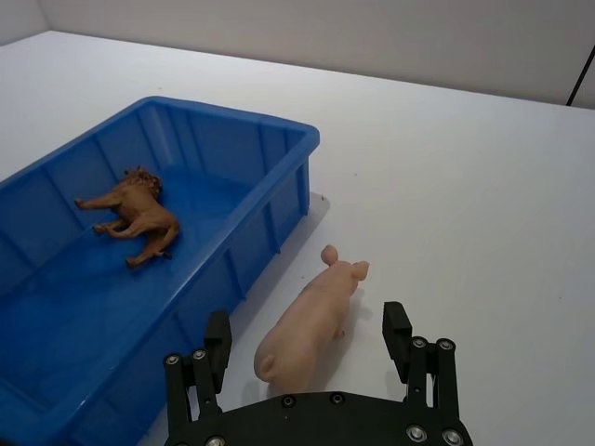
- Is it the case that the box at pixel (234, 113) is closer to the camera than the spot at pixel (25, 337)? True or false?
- False
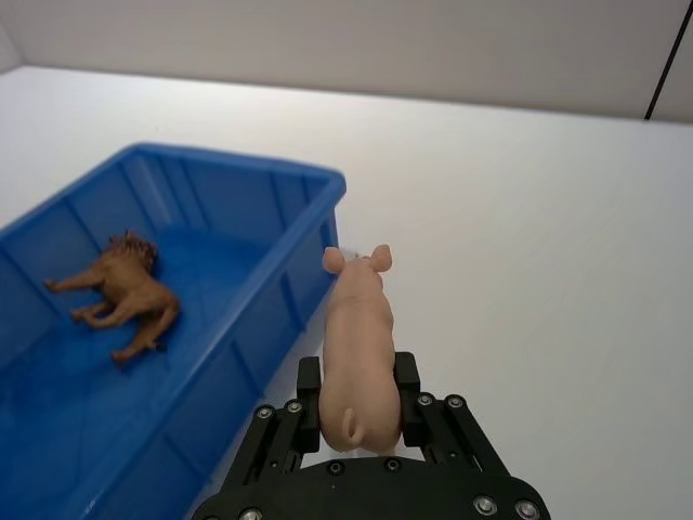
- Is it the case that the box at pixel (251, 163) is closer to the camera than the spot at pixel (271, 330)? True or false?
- False
